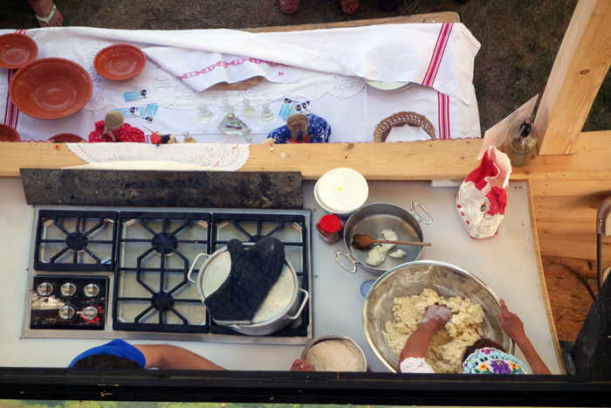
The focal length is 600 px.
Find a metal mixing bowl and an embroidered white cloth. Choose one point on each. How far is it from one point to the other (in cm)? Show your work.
Metal mixing bowl: pixel (416, 285), depth ≈ 163.1 cm
Embroidered white cloth: pixel (164, 154), depth ≈ 182.5 cm
Difference in the image plane ≈ 82.4 cm
Depth difference = 182.5 - 163.1 = 19.4 cm
Total distance = √(difference in the image plane² + depth difference²) = √(82.4² + 19.4²) = 84.7 cm
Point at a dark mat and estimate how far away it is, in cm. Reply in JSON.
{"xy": [161, 187], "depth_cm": 174.6}
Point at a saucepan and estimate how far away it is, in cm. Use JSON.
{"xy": [270, 307], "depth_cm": 149.0}
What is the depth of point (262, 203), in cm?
174.8
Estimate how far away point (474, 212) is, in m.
1.634
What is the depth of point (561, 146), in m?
1.694
